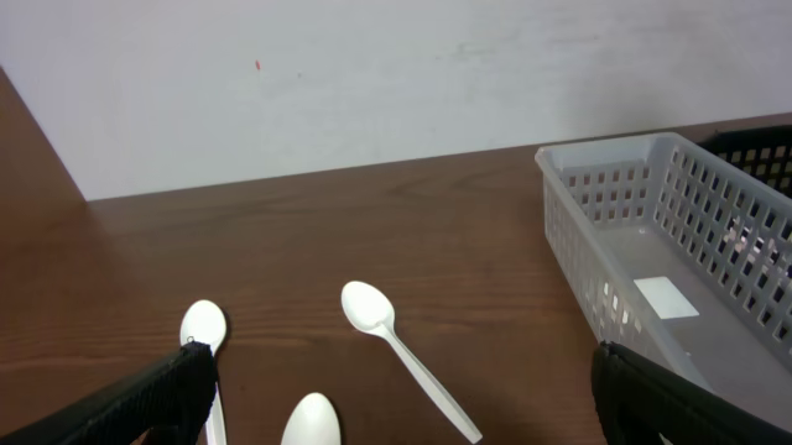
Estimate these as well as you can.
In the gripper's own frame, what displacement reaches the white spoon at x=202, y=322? 171 mm to the left, 159 mm down and 204 mm forward.
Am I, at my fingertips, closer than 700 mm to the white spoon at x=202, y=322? Yes.
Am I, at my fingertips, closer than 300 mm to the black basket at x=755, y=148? No.
